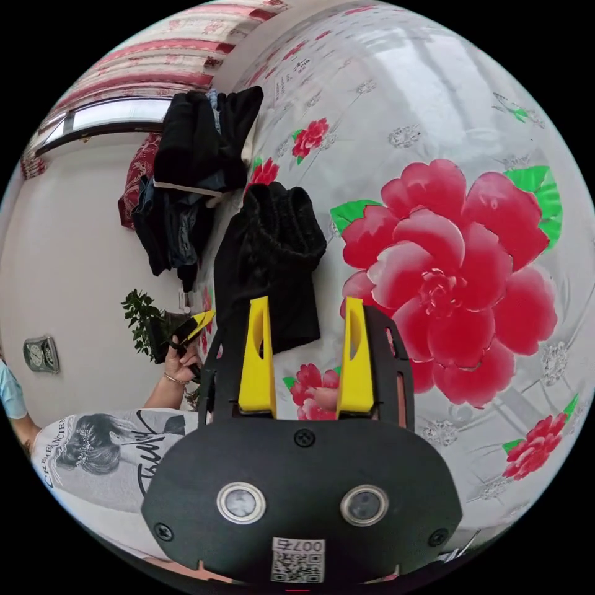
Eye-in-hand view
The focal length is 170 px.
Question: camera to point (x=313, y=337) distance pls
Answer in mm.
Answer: 199 mm

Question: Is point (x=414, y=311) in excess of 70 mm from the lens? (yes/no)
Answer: Yes

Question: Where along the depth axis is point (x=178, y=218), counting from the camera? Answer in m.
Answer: 0.486 m

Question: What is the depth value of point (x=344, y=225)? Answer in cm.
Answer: 16.9 cm

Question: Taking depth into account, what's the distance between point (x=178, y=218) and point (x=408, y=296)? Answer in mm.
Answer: 694 mm

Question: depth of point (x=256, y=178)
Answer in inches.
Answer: 12.7 in

